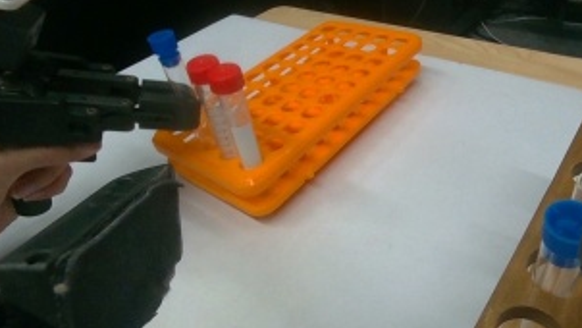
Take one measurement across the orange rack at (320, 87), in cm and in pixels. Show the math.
Physical size ≈ 24.7 cm
Edge pixels: (195, 185), (418, 36)
Size in pixels = sqrt((418 - 195)^2 + (185 - 36)^2) = 268 px
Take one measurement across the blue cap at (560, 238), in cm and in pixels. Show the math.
Physical size ≈ 2.1 cm
Edge pixels: (555, 264), (569, 202)
Size in pixels = sqrt((569 - 555)^2 + (264 - 202)^2) = 64 px
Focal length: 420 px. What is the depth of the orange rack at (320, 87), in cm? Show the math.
Depth = focal length * physical size / size in pixels = 420 * 24.7 / 268 = 38.7 cm
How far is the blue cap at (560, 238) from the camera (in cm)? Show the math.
Depth = focal length * physical size / size in pixels = 420 * 2.1 / 64 = 13.8 cm
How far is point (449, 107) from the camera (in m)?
0.393
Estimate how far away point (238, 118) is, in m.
0.263
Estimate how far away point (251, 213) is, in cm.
30.2
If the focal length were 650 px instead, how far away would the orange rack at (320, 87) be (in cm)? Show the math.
Depth = focal length * physical size / size in pixels = 650 * 24.7 / 268 = 59.9 cm
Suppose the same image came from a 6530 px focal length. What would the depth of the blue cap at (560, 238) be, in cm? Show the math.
Depth = focal length * physical size / size in pixels = 6530 * 2.1 / 64 = 214.3 cm
